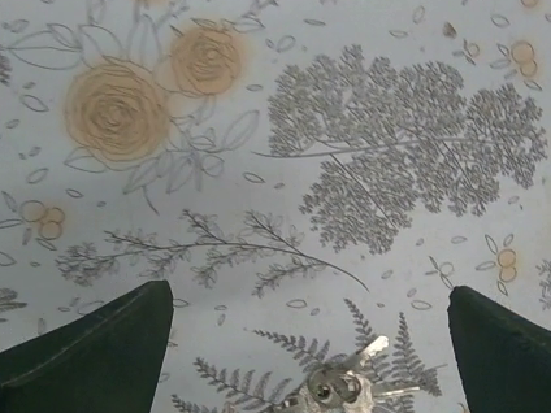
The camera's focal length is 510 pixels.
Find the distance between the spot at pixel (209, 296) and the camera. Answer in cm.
22.2 centimeters.
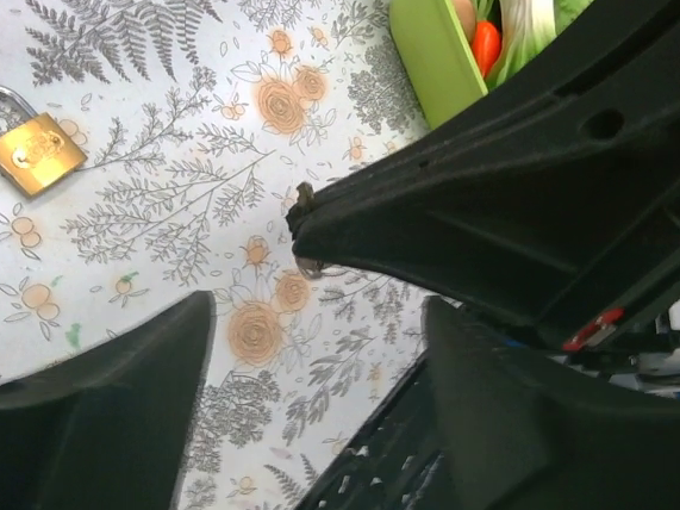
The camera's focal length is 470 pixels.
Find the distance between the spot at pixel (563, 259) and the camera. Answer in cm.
13.4 centimeters.
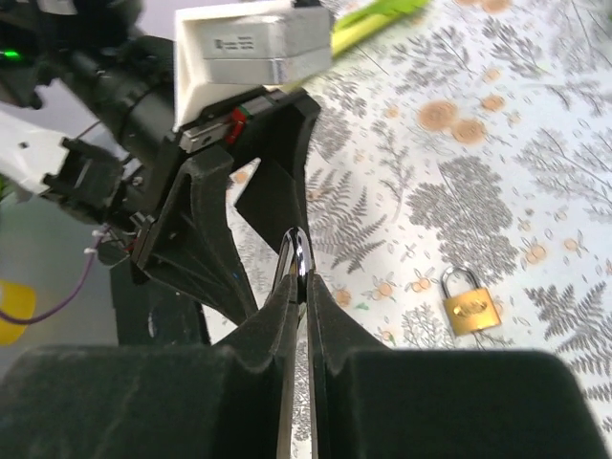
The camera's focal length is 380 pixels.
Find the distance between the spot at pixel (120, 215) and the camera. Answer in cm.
49.0 centimeters.
